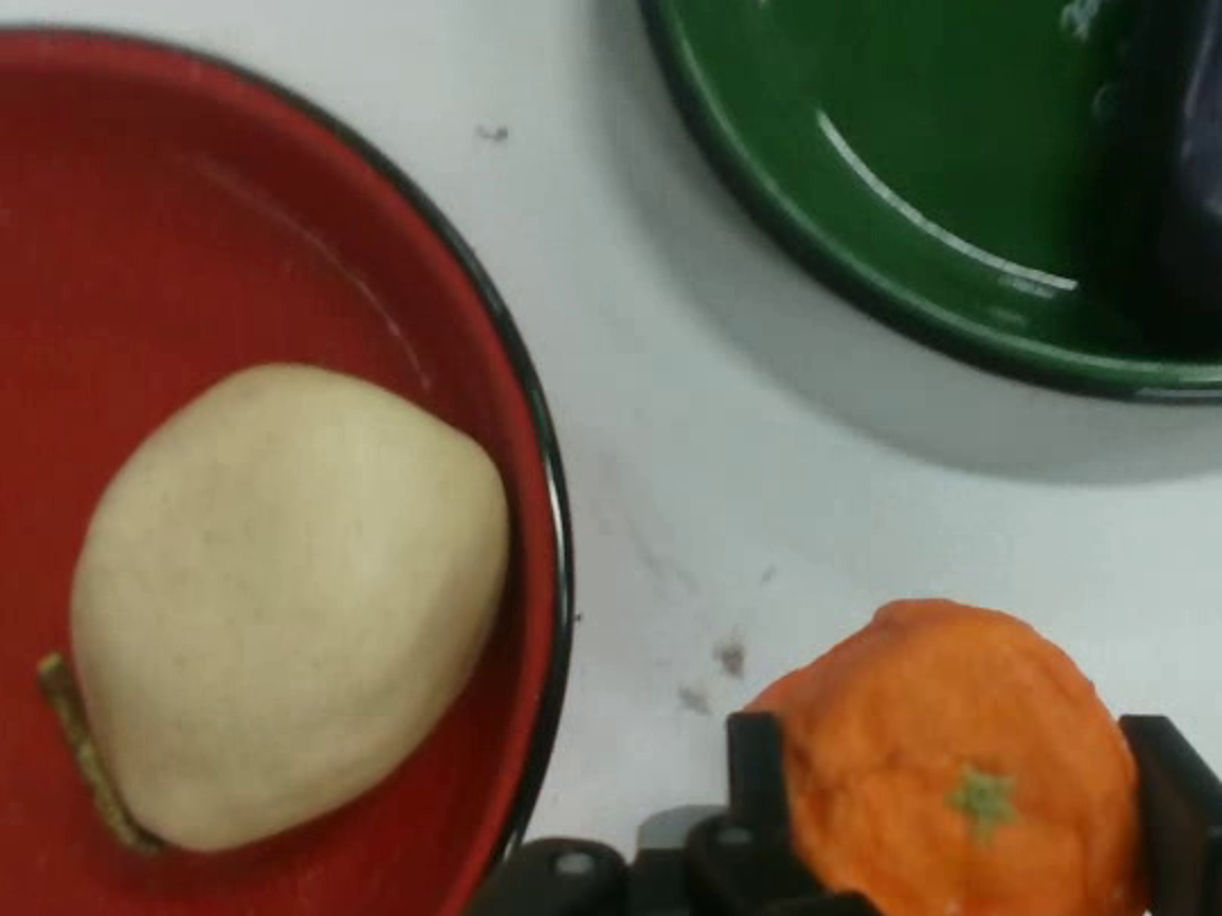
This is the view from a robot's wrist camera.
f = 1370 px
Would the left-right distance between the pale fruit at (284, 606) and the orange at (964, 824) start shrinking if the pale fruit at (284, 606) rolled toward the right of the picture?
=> yes
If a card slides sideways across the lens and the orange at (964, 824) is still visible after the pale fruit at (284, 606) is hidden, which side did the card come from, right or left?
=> left
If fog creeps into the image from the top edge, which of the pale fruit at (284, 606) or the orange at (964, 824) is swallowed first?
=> the pale fruit
